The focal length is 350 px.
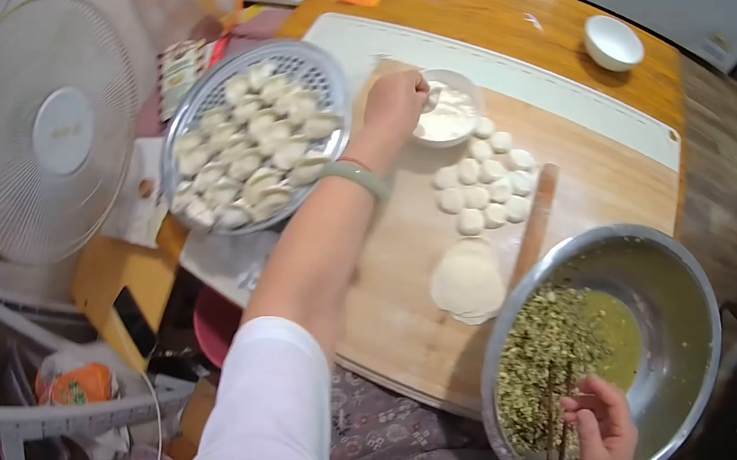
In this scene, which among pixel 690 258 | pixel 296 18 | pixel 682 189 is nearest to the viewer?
pixel 690 258

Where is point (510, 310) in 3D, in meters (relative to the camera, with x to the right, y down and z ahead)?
(0.149, 0.088, 0.340)

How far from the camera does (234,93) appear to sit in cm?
47.8

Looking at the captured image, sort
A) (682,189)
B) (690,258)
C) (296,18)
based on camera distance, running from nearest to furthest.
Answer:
(690,258)
(682,189)
(296,18)

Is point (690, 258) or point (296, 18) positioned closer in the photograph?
point (690, 258)

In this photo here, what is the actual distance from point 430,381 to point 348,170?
0.307 m

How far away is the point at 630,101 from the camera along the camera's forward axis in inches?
19.53

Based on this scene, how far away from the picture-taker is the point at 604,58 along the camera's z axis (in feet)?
1.544

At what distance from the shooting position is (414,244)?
0.490 metres

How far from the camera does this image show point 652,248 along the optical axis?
0.321m

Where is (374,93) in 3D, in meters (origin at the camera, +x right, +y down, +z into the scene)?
(0.005, -0.156, 0.376)

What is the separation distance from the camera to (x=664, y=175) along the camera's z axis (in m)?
0.438

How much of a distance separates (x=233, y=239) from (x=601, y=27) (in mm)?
953

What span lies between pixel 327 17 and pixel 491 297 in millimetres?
641

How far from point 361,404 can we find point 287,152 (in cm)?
35.9

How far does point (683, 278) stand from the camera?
305 millimetres

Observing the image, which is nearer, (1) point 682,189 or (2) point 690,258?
(2) point 690,258

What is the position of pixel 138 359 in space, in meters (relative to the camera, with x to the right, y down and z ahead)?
(-0.541, 0.313, 0.636)

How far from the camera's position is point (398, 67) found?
1.882 feet

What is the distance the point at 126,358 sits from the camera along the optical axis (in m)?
0.644

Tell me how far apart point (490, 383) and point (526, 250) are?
0.200m

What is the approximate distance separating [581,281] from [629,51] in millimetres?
530

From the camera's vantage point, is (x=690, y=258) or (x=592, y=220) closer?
(x=690, y=258)
